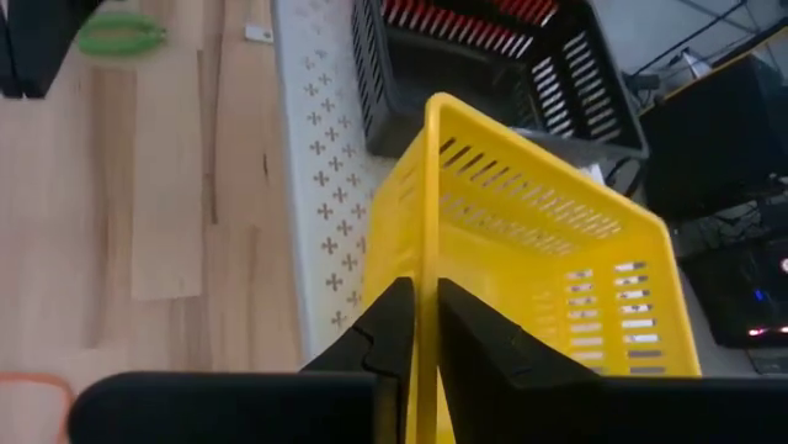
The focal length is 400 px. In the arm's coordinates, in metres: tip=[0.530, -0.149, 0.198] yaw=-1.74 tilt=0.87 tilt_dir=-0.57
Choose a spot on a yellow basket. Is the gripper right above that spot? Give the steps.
Yellow basket: at (542, 247)
Spot straight below the gripper: (286, 359)
Gap right in the picture ~ 0.100 m
Gap up in the picture ~ 0.048 m
Picture right, in the arm's axes = (cos(yaw), sin(yaw)) = (cos(-1.74), sin(-1.74)) = (-0.168, -0.986)
Picture up, in the arm's axes = (-sin(yaw), cos(yaw)) = (0.986, -0.168)
Move = gap right * picture right + gap up * picture up = 0.100 * (-0.168, -0.986) + 0.048 * (0.986, -0.168) = (0.031, -0.107) m
New position = tip + move = (0.530, -0.149) + (0.031, -0.107) = (0.561, -0.256) m
Length of the move = sqrt(0.031**2 + (-0.107)**2) = 0.111 m
Lined up (within 0.02 m)? 0.111 >= 0.02, so no
